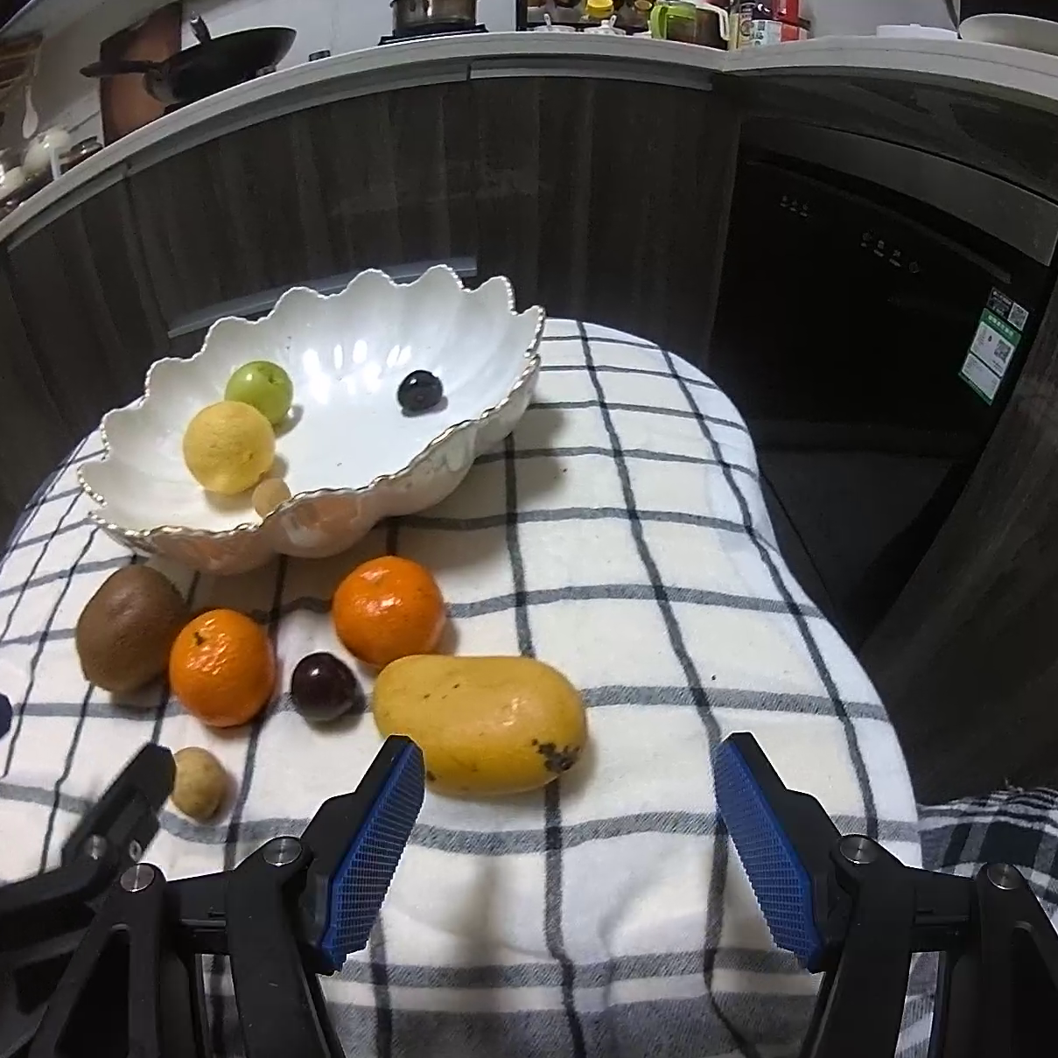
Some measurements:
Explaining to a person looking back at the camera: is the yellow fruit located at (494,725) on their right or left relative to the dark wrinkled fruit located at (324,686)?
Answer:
left
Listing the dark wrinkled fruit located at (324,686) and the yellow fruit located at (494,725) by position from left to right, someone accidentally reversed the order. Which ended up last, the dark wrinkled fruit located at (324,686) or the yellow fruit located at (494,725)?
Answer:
the dark wrinkled fruit
